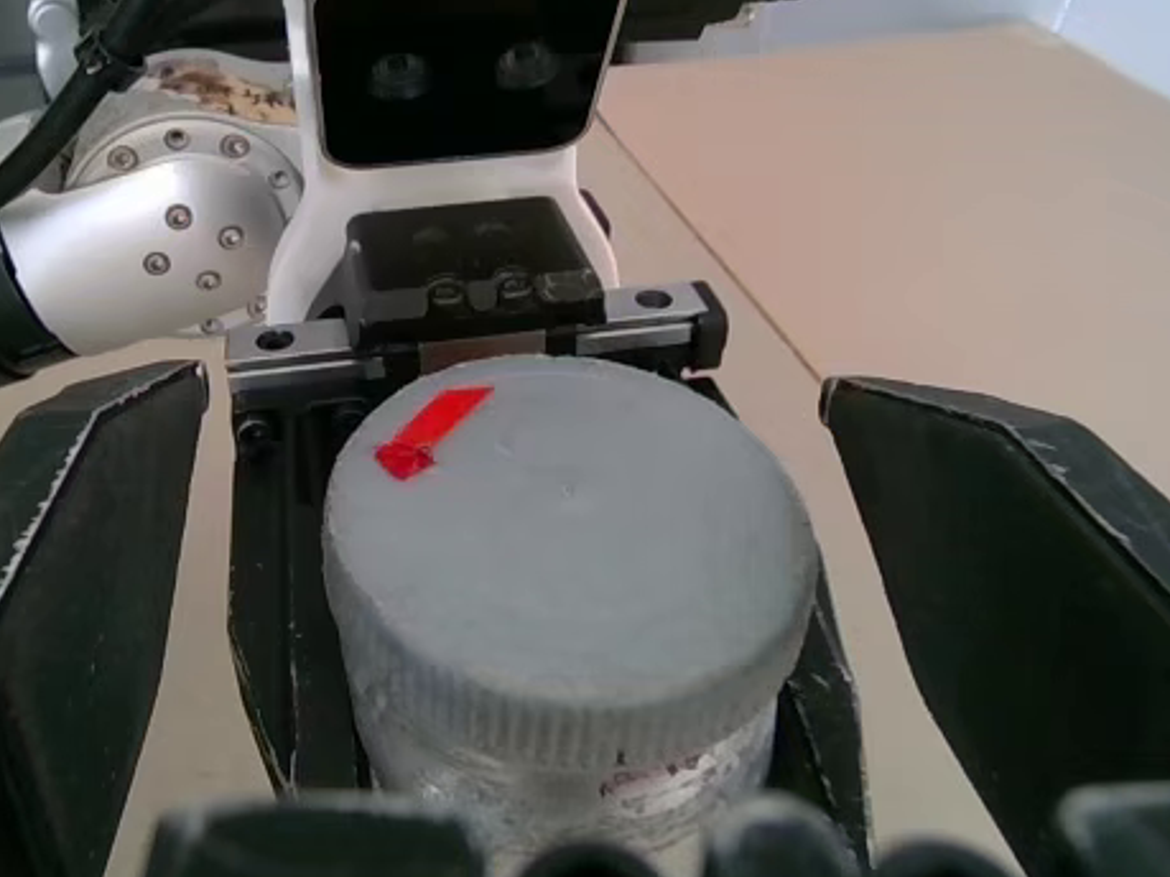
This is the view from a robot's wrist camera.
How wide is the pale grey lid, for grasping purposes (inches)?
Answer: around 1.7 inches
How far from the camera would you say the pale grey lid is (inches)?
Answer: around 3.3 inches
